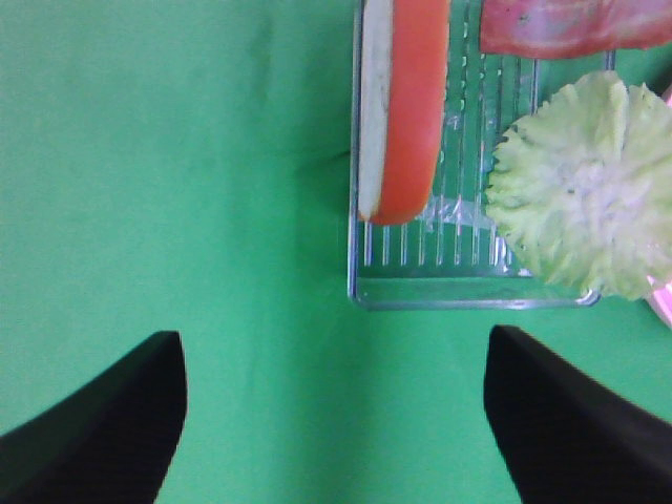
The distance between the lens and pixel (440, 375) is 31.9 centimeters.
From the viewpoint of this photo, pixel (249, 123) is 29.5 centimeters away.
A straight line from pixel (529, 289) to pixel (312, 48) would be 19.5 centimeters long.
The actual distance between pixel (419, 64) and pixel (440, 375) is close to 21.0 centimeters.
